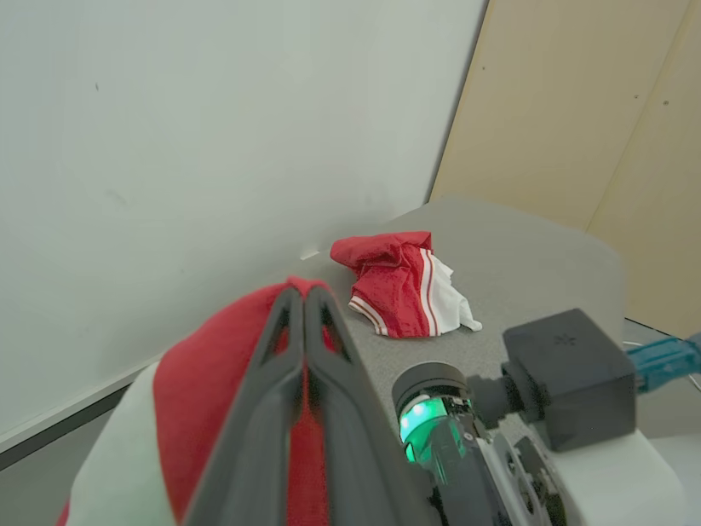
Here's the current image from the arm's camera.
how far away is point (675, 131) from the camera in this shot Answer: 1.39 m
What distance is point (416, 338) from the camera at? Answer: 0.59 m
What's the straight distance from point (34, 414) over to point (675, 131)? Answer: 1.85 m
